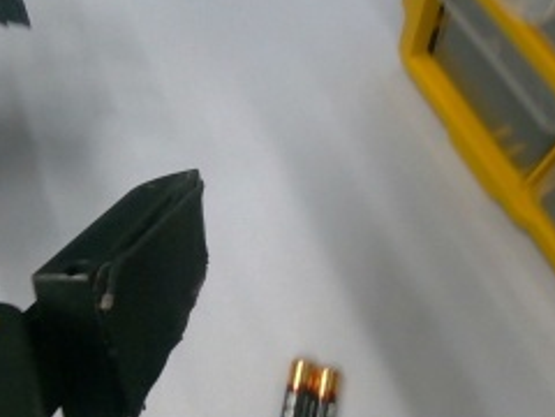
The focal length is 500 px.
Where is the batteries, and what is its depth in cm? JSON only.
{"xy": [308, 411], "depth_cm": 26.8}
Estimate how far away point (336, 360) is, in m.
0.294
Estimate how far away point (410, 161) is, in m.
0.355
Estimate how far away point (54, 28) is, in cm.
38.1
